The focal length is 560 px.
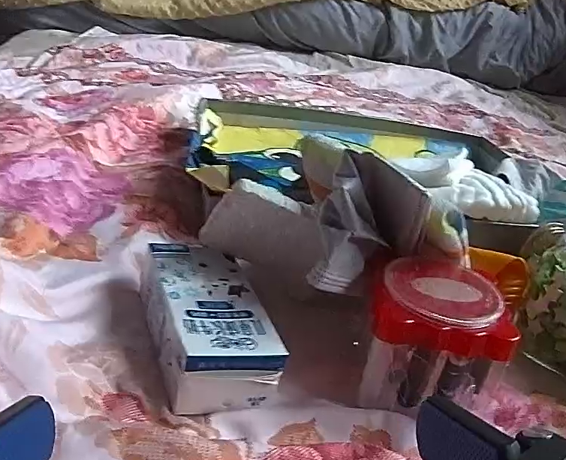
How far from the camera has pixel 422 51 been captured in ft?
4.070

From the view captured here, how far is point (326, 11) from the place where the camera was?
1176 mm

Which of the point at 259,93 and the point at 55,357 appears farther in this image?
the point at 259,93

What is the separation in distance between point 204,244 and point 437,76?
32.87 inches

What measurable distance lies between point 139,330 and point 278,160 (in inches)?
12.20

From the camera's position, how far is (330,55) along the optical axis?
3.949ft

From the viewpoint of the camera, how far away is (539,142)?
863 mm

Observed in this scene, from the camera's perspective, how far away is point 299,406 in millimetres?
273

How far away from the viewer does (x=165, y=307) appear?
0.283 meters

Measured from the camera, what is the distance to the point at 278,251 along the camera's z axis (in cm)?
32.9

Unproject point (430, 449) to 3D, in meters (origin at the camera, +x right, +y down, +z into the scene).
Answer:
(0.037, 0.053, 0.126)

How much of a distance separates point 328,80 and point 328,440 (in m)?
0.759

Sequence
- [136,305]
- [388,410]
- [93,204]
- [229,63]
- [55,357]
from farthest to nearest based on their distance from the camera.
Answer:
[229,63]
[93,204]
[136,305]
[388,410]
[55,357]

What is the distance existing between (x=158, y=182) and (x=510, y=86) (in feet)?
3.707

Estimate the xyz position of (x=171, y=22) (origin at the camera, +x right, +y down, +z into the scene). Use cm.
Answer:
(-23.7, -46.1, 116.1)

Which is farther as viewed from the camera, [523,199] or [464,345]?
[523,199]

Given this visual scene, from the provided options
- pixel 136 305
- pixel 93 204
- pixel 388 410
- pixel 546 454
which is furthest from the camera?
pixel 93 204

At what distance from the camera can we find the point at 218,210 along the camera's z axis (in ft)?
1.065

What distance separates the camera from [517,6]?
126.6 cm

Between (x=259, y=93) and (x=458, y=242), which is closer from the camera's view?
(x=458, y=242)

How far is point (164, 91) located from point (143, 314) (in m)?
0.409

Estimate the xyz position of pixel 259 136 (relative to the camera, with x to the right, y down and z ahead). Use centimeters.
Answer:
(-2.5, -10.3, 61.4)

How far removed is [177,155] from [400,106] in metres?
0.467
